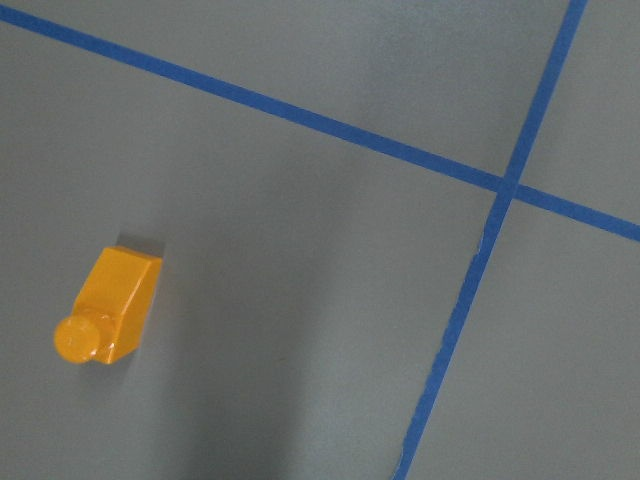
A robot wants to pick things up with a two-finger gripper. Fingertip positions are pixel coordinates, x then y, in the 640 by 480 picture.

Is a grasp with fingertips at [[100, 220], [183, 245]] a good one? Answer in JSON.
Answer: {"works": false, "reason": "misses"}

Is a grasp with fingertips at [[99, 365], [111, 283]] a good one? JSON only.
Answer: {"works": false, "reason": "slips"}

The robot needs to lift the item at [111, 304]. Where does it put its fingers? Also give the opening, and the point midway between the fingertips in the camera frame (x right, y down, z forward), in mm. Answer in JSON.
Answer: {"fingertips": [[69, 289], [151, 315]], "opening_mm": 53, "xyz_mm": [-128, 39, 281]}

